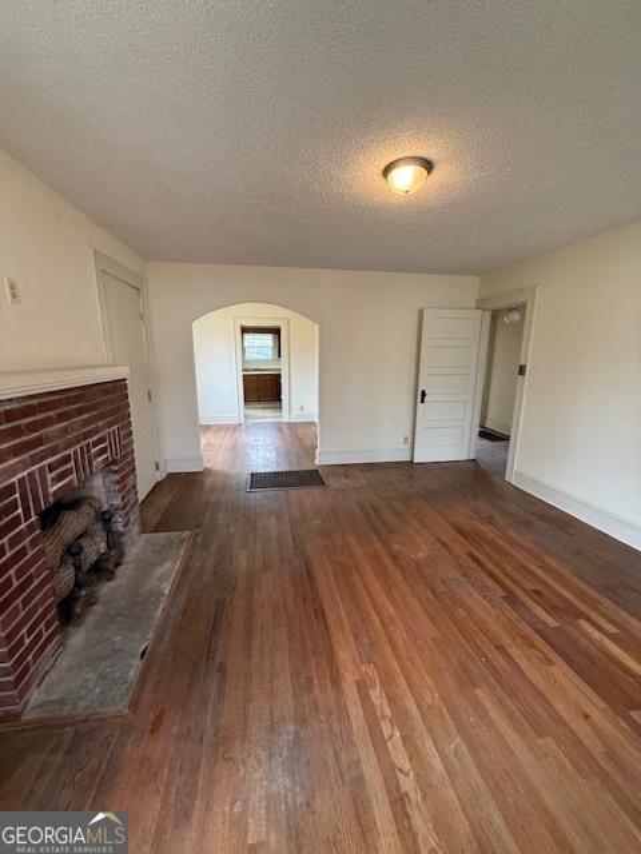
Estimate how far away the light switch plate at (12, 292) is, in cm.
175.4
